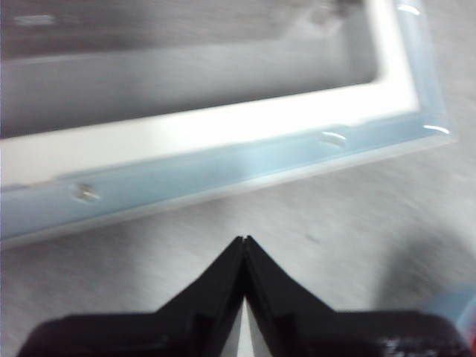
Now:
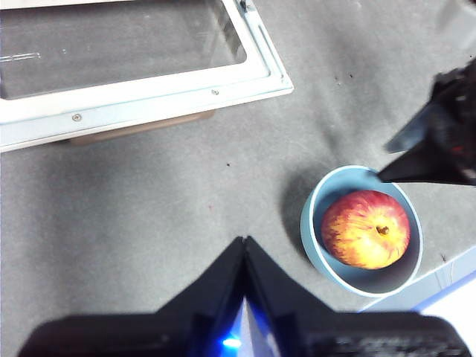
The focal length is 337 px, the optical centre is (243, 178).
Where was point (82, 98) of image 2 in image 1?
[97, 147]
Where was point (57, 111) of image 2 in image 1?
[46, 176]
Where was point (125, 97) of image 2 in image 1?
[179, 145]
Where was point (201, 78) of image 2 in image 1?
[312, 110]
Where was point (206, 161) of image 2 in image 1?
[286, 236]
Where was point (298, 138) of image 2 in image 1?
[420, 200]
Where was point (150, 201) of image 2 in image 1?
hidden
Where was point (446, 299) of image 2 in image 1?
out of view
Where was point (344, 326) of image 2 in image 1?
on the gripper
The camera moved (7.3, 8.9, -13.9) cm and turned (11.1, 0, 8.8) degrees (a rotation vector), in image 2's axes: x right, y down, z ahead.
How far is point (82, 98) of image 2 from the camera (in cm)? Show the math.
Same point in image 1: (97, 147)
Lens distortion: small
Without the rotation = (97, 147) rotated by (-11.1, 0, -8.8) degrees = (98, 235)
Parallax in y = 235 - 98 = 137 px
Pixels from centre = 235 - 178 = 57 px
Depth = (focal length * move down - pixels from centre * move ahead) / parallax = (337 * 8.9 - 57 * (-13.9)) / 137 = (2999.3 - (-792.3)) / 137 = 3791.6 / 137 = 27.7 cm
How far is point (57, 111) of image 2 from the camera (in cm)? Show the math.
Same point in image 1: (46, 176)
Lens distortion: small
Without the rotation = (46, 176) rotated by (-11.1, 0, -8.8) degrees = (48, 273)
Parallax in y = 273 - 111 = 162 px
Pixels from centre = 273 - 178 = 95 px
Depth = (focal length * move down - pixels from centre * move ahead) / parallax = (337 * 8.9 - 95 * (-13.9)) / 162 = (2999.3 - (-1320.5)) / 162 = 4319.8 / 162 = 26.7 cm
